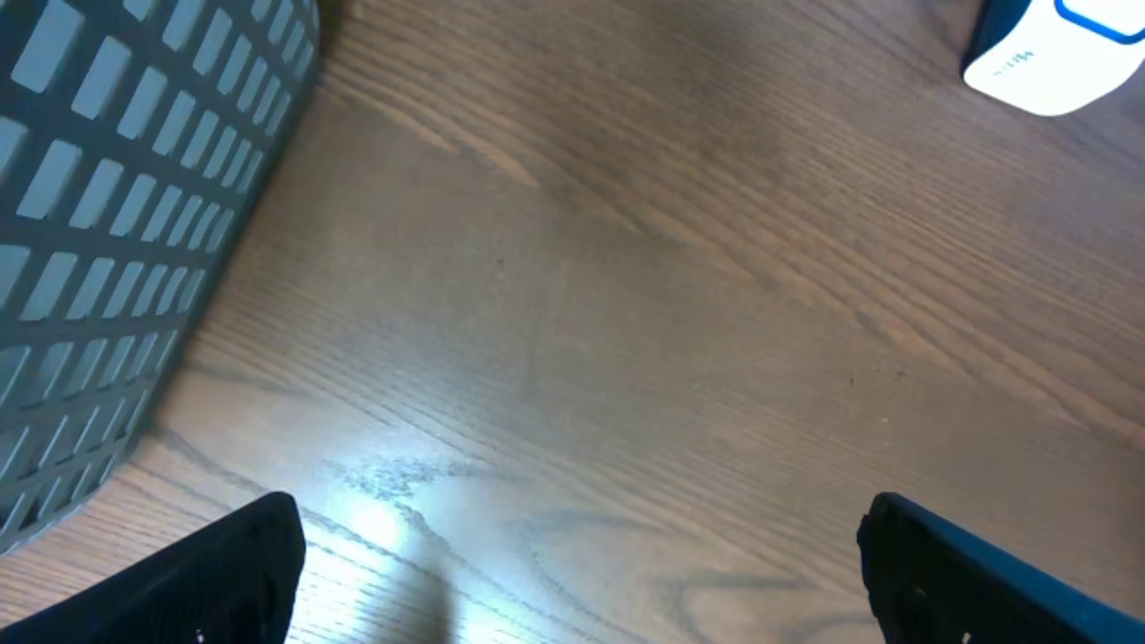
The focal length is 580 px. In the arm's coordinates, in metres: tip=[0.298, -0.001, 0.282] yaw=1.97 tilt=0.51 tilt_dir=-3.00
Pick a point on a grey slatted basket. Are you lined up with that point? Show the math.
Grey slatted basket: pixel (156, 88)
Going straight down, the gripper lands at: (510, 388)
Error right in the picture: about -0.138 m
Error up in the picture: about 0.122 m
Picture right, in the arm's axes = (cos(yaw), sin(yaw)) = (cos(1.97), sin(1.97)) = (-0.389, 0.921)
Picture up, in the arm's axes = (-sin(yaw), cos(yaw)) = (-0.921, -0.389)
Move = error right * picture right + error up * picture up = -0.138 * (-0.389, 0.921) + 0.122 * (-0.921, -0.389) = (-0.059, -0.175) m
Goal = tip + move = (0.298, -0.001) + (-0.059, -0.175) = (0.239, -0.176) m
Length of the move = sqrt((-0.059)^2 + (-0.175)^2) = 0.185 m
Lined up (within 0.02 m)? 0.185 >= 0.02, so no
